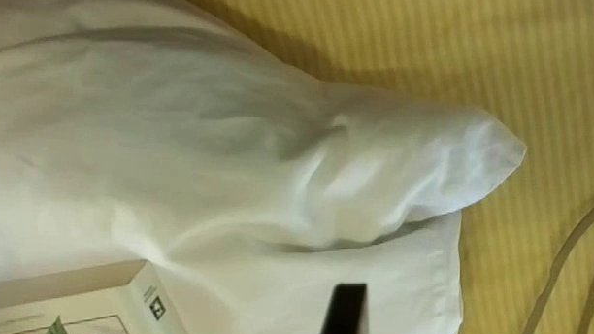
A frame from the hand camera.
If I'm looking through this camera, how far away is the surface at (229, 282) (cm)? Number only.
33.8
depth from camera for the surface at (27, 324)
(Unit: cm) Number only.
35.1
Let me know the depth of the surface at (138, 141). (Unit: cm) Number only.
34.5
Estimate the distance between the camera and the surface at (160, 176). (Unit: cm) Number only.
33.6
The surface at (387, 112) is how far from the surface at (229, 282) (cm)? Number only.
11.4
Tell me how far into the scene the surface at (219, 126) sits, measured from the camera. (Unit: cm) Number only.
34.7
